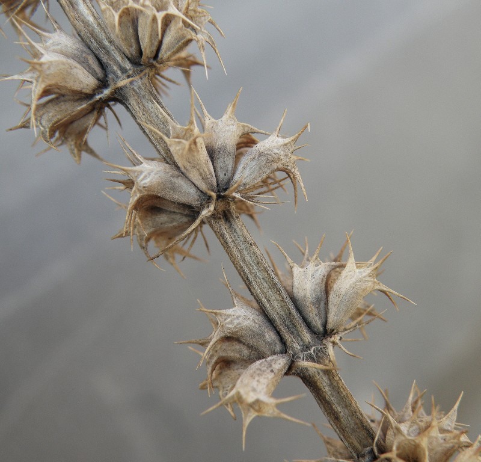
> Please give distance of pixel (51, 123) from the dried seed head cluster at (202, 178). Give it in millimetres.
20
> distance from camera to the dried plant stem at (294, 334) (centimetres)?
8.8
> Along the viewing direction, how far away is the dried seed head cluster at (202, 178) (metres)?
0.084
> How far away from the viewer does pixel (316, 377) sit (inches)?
3.4
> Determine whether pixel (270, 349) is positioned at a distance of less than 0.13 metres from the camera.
Yes.
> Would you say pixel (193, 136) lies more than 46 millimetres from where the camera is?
Yes.
